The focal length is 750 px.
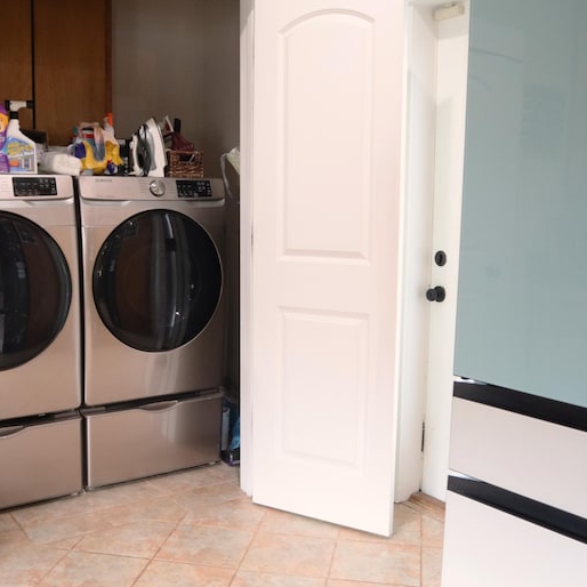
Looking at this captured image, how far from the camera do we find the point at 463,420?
1324mm

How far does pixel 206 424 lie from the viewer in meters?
3.35

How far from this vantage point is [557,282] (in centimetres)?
116

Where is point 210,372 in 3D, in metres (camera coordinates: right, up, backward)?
(-0.37, -0.36, -3.33)

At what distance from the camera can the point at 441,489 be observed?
3.03 m

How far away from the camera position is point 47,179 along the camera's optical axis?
2799mm

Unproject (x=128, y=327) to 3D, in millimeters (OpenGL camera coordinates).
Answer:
(-683, -140, -3073)

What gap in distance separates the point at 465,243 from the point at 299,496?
182 cm

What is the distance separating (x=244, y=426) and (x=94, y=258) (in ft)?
2.99

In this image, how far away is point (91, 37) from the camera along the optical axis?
3.52 meters

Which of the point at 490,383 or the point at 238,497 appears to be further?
the point at 238,497

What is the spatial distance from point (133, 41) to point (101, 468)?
221 centimetres

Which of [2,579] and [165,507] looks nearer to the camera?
[2,579]

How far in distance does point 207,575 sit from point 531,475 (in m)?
1.51

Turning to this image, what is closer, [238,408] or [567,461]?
[567,461]

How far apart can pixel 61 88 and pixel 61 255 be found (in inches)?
39.6

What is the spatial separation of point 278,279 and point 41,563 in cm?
130

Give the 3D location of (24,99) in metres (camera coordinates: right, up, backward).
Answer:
(-1.21, 0.87, -3.35)

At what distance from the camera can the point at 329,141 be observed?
2.66 m

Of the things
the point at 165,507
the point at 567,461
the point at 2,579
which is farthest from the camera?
the point at 165,507

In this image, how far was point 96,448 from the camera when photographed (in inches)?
120

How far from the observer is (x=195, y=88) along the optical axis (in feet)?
13.4

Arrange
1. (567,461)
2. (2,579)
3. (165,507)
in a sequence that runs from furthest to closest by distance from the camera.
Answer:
(165,507) → (2,579) → (567,461)
